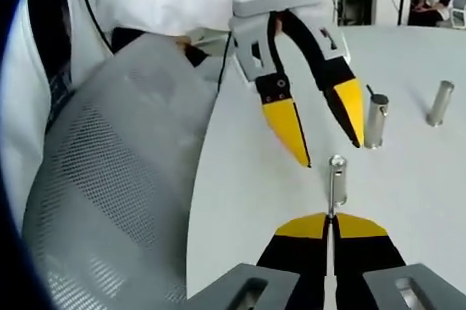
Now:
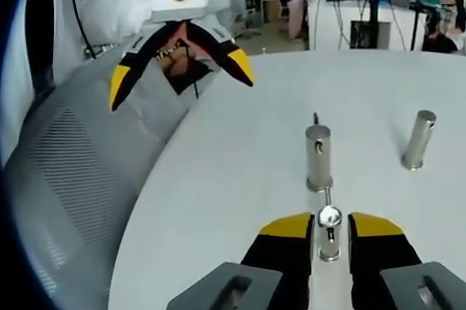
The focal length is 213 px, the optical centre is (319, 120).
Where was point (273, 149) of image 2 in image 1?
[322, 119]
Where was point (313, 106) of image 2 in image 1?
hidden
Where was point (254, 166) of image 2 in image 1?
[311, 136]
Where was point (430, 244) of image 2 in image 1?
[460, 180]
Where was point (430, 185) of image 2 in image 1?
[451, 138]
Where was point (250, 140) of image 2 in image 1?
hidden
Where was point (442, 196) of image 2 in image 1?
[461, 146]
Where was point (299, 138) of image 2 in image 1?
hidden
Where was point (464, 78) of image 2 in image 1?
[459, 51]
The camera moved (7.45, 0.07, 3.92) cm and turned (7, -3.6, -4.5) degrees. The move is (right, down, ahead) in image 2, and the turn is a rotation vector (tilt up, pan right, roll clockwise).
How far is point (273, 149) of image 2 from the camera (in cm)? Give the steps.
Match in image 1: (322, 119)
Lens distortion: small
Corrected for the turn = (322, 119) rotated by (-7, 3.6, 4.5) degrees = (335, 146)
Shift in x = 335 - 273 = 62 px
Pixels from centre = 335 - 319 = 16 px
Depth = (focal length × move right - pixels from centre × move ahead) / shift = (213 × 7.45 - 16 × 3.92) / 62 = (1586.85 - 62.72) / 62 = 1524.13 / 62 = 24.6 cm
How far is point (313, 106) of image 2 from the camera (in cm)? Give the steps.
Match in image 1: hidden, so can't triangulate
Estimated depth ≈ 32.0 cm
